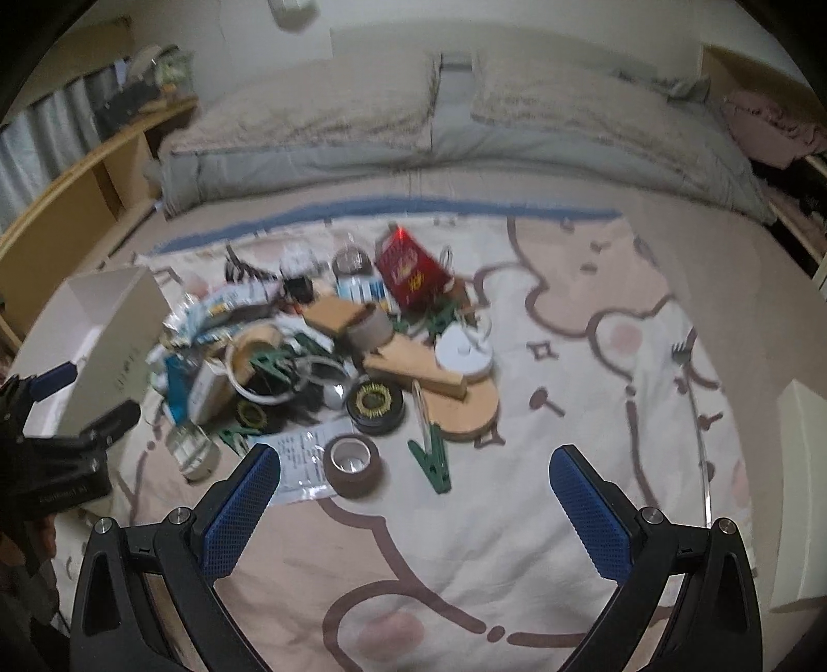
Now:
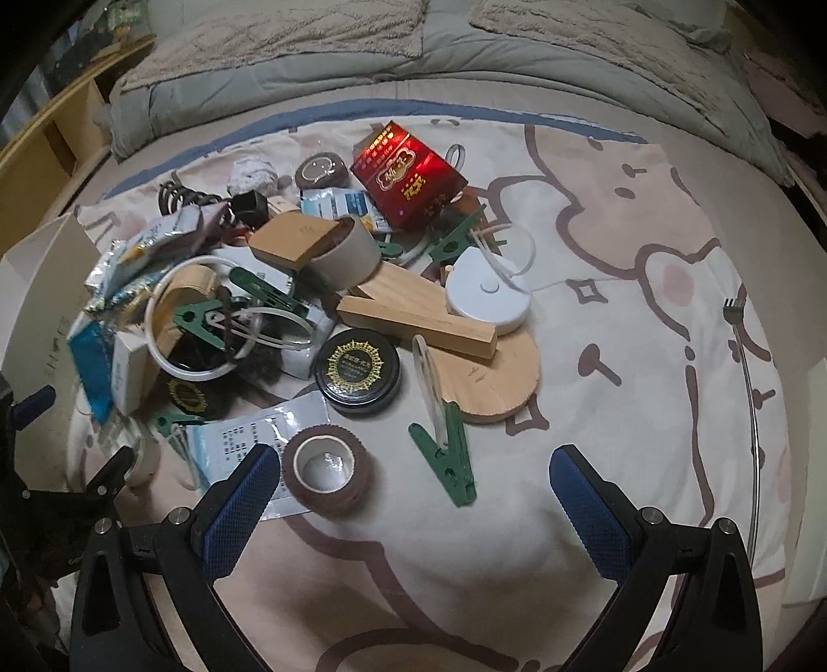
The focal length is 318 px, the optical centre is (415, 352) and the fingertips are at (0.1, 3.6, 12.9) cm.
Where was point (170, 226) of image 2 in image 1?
[246, 295]
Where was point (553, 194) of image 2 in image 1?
[525, 277]
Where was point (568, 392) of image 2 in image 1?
[522, 420]
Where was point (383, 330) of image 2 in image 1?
[392, 378]
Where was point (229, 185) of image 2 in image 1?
[282, 267]
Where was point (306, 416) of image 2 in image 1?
[339, 431]
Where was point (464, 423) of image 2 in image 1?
[443, 439]
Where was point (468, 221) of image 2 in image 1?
[453, 304]
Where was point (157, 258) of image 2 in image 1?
[234, 316]
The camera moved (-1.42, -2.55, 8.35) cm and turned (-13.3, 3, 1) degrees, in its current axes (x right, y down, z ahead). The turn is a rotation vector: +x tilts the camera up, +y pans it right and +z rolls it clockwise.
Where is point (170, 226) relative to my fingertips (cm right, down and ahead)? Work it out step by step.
In image 1: (246, 295)
Lens distortion: too large to triangulate
Depth ≈ 14.2 cm
Right of the camera ≈ -15.3 cm
Down from the camera ≈ -7.9 cm
From the fingertips = (right, down, depth) − fingertips = (-15.3, -7.9, 14.2) − (0.1, 3.6, 12.9) = (-15.4, -11.5, 1.3) cm
Between the fingers? no
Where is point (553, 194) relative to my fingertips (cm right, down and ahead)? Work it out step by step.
In image 1: (525, 277)
Lens distortion: too large to triangulate
Depth ≈ 23.3 cm
Right of the camera ≈ 12.1 cm
Down from the camera ≈ -13.8 cm
From the fingertips = (right, down, depth) − fingertips = (12.1, -13.8, 23.3) − (0.1, 3.6, 12.9) = (12.0, -17.4, 10.4) cm
Between the fingers? no
